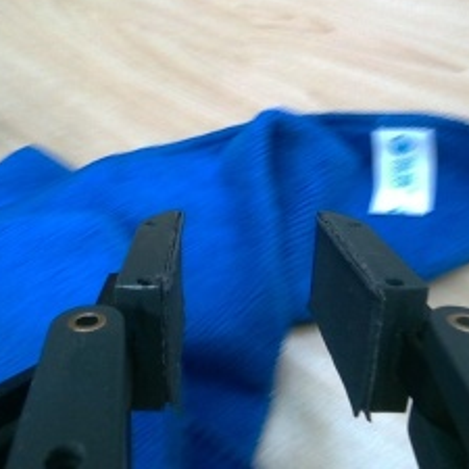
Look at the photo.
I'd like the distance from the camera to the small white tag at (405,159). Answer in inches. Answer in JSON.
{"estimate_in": 6.9}
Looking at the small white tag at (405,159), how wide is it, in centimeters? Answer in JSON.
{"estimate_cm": 2.3}
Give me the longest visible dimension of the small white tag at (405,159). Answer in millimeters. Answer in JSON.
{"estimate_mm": 34}
